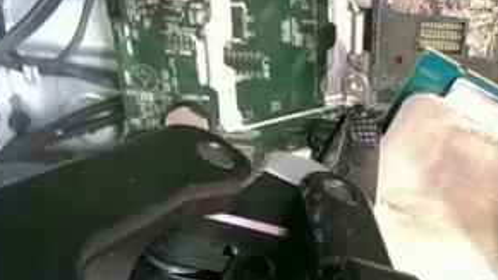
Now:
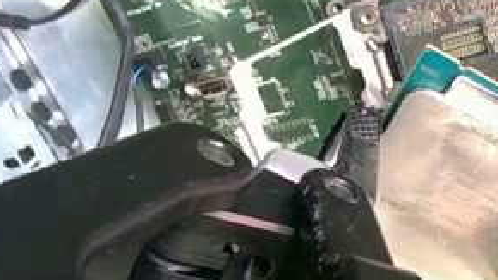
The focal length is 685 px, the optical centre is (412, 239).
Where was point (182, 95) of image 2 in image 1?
out of view
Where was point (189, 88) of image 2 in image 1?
out of view
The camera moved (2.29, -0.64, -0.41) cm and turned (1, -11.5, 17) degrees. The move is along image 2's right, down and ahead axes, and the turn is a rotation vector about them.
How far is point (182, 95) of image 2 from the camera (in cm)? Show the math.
Same point in image 1: out of view, so can't triangulate
Estimated depth ~ 31.0 cm
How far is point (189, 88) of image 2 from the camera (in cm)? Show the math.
Same point in image 1: out of view, so can't triangulate
Estimated depth ~ 29.8 cm
